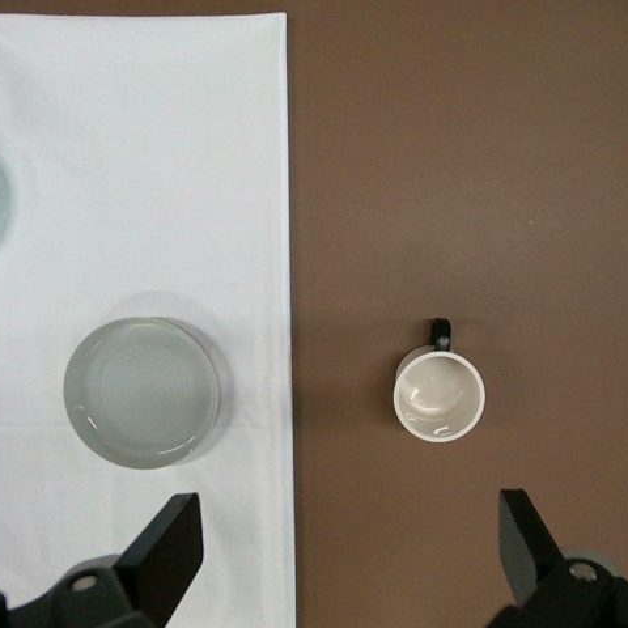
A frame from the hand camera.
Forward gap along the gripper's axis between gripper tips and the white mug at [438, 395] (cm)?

43.2

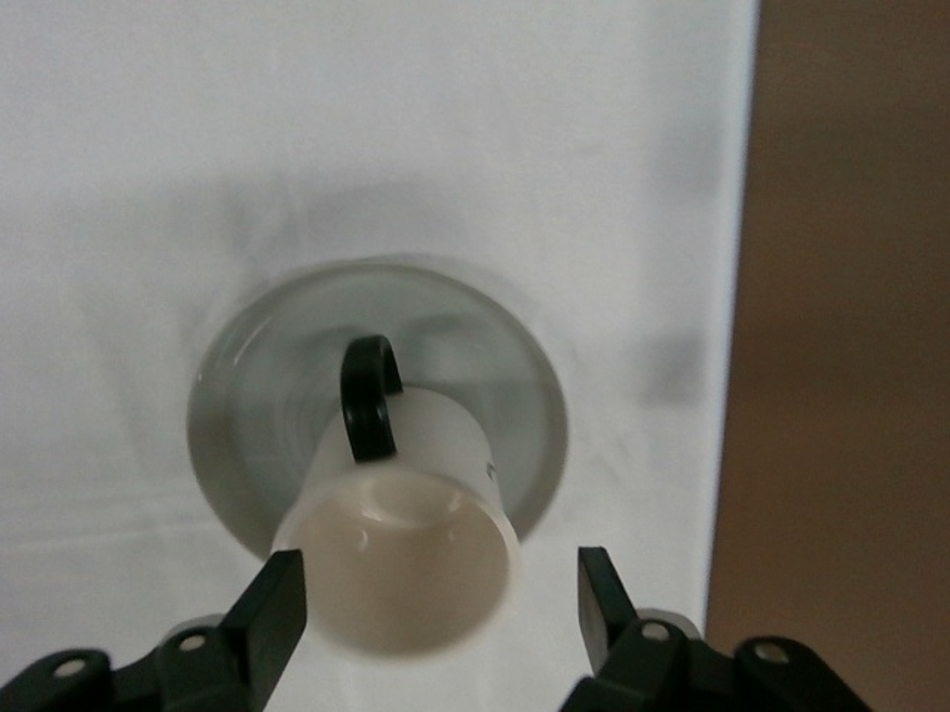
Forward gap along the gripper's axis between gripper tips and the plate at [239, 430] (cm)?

12.2

